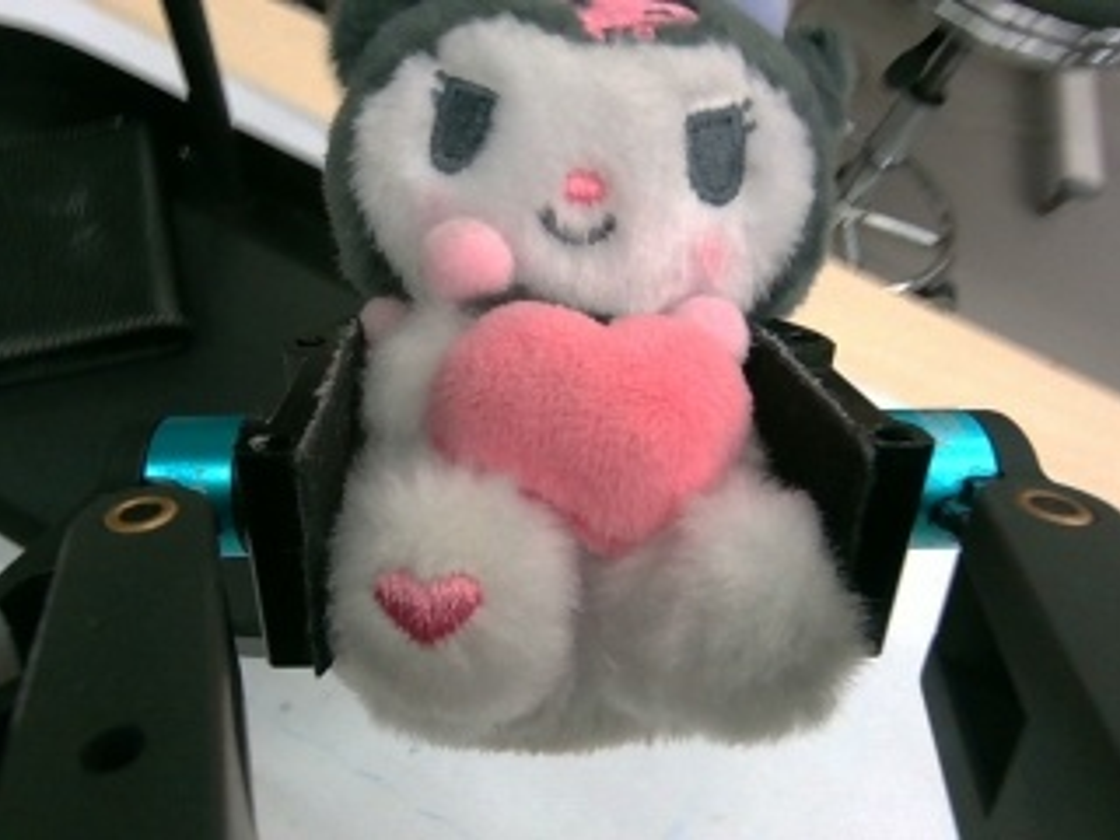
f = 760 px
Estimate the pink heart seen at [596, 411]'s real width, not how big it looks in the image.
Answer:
approximately 3.3 cm
